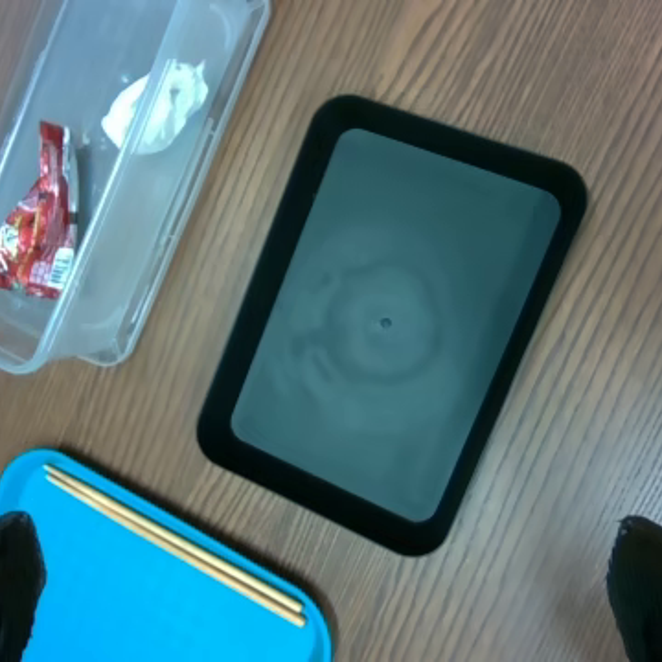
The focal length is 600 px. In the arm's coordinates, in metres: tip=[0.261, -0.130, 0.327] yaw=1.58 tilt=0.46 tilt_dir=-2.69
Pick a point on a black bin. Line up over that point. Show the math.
Black bin: at (392, 320)
Where the gripper would land: (424, 372)
Gap right in the picture ~ -0.023 m
Gap up in the picture ~ 0.037 m
Picture right, in the arm's axes = (cos(yaw), sin(yaw)) = (cos(1.58), sin(1.58)) = (-0.009, 1.000)
Picture up, in the arm's axes = (-sin(yaw), cos(yaw)) = (-1.000, -0.009)
Move = gap right * picture right + gap up * picture up = -0.023 * (-0.009, 1.000) + 0.037 * (-1.000, -0.009) = (-0.037, -0.023) m
Goal = tip + move = (0.261, -0.130) + (-0.037, -0.023) = (0.224, -0.153) m
Distance to move = sqrt((-0.037)**2 + (-0.023)**2) = 0.044 m
Lined up to begin with (within 0.02 m)? 0.044 >= 0.02, so no
